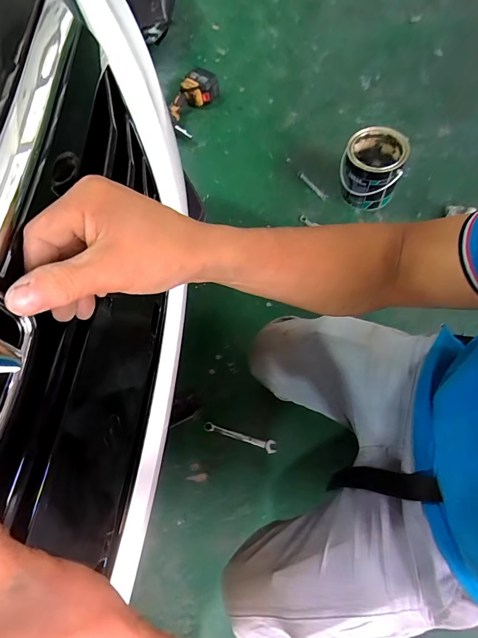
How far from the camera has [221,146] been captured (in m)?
1.251

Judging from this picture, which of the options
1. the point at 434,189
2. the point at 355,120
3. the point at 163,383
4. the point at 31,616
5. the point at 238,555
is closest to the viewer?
the point at 31,616

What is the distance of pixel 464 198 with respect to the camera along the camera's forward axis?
1037 millimetres

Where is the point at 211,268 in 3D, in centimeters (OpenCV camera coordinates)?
(-1.9, -3.5, 24.9)

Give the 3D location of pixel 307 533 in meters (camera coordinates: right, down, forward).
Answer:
(0.100, 0.315, 0.529)

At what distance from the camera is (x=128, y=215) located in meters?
0.218

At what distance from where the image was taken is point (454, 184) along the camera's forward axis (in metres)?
1.081

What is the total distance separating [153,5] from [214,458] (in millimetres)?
1517

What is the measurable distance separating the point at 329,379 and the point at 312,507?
33.6cm

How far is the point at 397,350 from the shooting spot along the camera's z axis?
0.583 m

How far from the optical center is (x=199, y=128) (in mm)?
1269

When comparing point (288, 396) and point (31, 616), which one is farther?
point (288, 396)

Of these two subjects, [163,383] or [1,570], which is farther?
[163,383]

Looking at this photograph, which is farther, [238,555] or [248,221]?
[248,221]

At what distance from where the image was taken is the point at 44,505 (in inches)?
20.20

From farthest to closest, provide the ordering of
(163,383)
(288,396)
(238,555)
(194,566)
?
1. (194,566)
2. (288,396)
3. (238,555)
4. (163,383)

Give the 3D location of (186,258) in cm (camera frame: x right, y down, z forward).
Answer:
(-3.4, -3.9, 23.4)

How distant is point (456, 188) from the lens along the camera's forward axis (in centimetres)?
106.6

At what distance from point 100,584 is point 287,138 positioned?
128.1 cm

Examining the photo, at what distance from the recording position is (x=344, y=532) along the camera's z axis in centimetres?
49.4

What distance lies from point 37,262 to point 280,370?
20.58 inches

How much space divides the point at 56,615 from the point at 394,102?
1469 millimetres

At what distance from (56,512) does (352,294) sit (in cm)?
51.5
